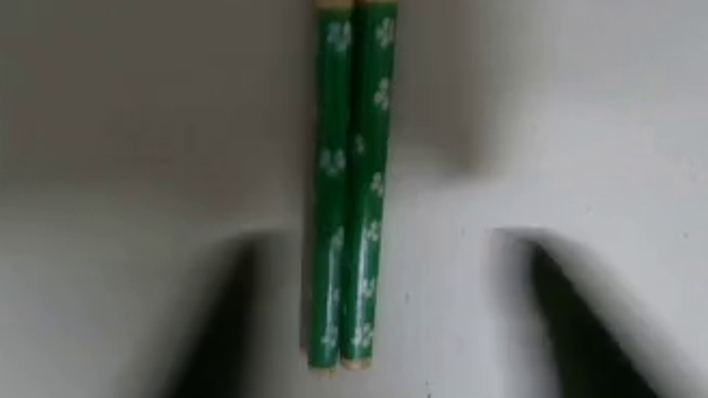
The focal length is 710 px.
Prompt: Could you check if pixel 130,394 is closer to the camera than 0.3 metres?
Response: Yep.

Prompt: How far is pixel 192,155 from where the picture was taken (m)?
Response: 0.132

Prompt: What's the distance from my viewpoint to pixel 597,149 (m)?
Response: 0.147

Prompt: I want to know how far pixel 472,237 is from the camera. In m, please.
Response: 0.150

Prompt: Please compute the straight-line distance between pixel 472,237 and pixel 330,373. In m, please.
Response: 0.044

